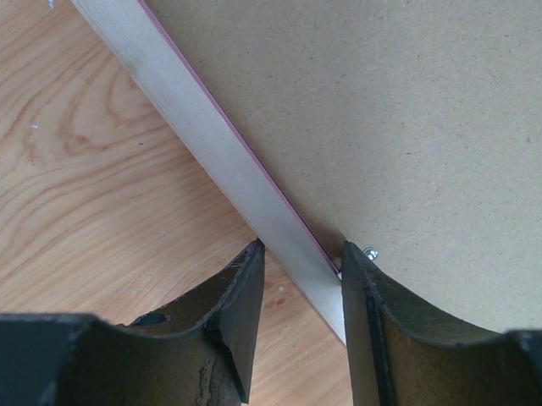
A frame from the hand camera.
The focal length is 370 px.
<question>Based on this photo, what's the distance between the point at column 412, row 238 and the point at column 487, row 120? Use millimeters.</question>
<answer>Around 57 millimeters</answer>
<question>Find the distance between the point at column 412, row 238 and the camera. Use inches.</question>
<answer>Around 6.1 inches</answer>
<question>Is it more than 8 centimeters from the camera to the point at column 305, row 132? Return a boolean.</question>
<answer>True</answer>
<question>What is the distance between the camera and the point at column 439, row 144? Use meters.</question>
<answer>Around 0.139 meters</answer>
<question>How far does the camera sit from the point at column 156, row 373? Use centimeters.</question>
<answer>Around 4.6 centimeters</answer>
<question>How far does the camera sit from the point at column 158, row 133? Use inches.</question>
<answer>Around 5.4 inches</answer>
